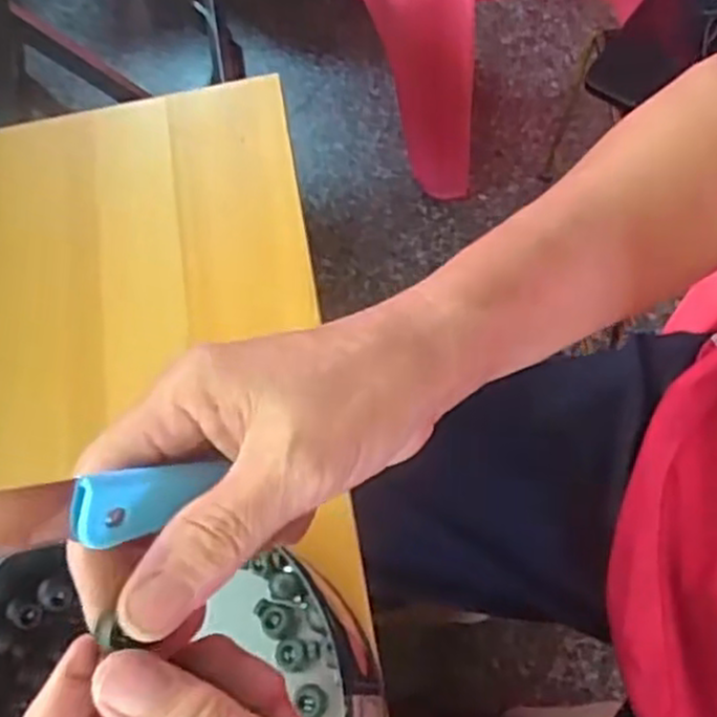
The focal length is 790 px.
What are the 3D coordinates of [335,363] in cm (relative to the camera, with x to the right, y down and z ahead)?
(-0.6, 0.1, 24.8)

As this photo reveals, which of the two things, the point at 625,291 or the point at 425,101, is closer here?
the point at 625,291

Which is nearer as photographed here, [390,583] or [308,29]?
[390,583]

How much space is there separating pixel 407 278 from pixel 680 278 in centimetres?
68.8

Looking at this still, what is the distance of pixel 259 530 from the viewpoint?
0.761ft

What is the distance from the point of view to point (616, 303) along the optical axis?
1.098ft

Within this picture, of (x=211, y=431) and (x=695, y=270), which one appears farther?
(x=695, y=270)

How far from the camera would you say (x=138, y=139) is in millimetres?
500

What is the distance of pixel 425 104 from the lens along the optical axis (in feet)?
3.23

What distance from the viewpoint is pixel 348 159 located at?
1.12 m

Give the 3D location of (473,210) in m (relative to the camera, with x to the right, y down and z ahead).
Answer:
(0.163, -0.203, 1.066)

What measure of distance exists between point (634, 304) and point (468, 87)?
67.3cm

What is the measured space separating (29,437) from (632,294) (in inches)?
13.11

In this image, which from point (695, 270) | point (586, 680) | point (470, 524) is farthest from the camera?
point (586, 680)

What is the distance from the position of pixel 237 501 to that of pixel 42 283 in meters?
0.30

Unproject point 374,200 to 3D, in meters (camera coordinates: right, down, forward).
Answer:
(0.029, -0.217, 1.087)

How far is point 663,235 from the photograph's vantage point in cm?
34.0

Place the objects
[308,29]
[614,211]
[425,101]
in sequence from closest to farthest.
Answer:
[614,211]
[425,101]
[308,29]

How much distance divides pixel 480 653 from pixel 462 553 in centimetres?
42.1

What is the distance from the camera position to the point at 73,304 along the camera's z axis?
482 millimetres

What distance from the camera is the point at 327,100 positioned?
3.885ft

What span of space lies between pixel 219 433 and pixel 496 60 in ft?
3.44

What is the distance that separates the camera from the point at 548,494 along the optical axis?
0.48 meters
